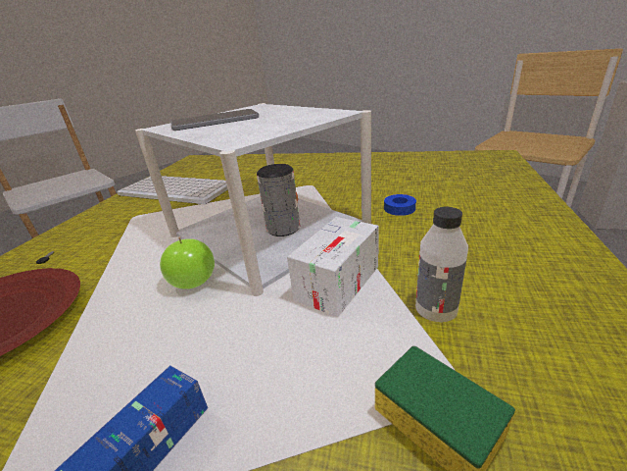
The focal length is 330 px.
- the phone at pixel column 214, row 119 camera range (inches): 22.2
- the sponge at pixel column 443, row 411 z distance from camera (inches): 11.0
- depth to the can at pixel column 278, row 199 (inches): 23.1
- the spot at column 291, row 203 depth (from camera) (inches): 23.7
